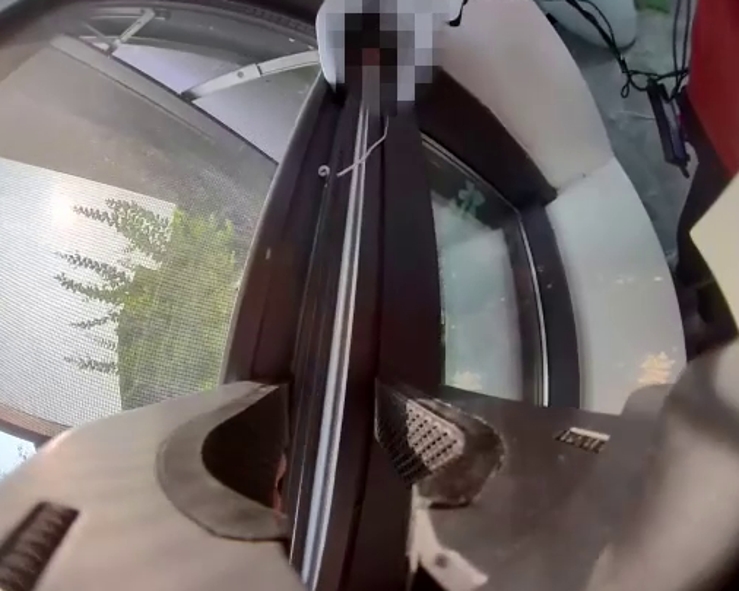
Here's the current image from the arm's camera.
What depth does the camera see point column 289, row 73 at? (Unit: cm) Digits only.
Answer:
27.1
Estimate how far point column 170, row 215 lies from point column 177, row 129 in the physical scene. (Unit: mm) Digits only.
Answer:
220
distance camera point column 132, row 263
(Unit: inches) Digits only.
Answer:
9.4
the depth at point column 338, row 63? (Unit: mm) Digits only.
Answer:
121
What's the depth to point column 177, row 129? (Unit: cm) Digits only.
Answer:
29.0
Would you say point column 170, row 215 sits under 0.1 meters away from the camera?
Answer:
no
